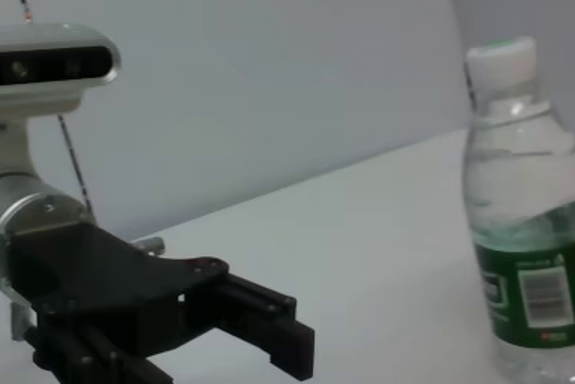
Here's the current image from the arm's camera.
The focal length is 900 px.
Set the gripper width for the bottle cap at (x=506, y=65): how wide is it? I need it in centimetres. Looks like 2.1 centimetres.
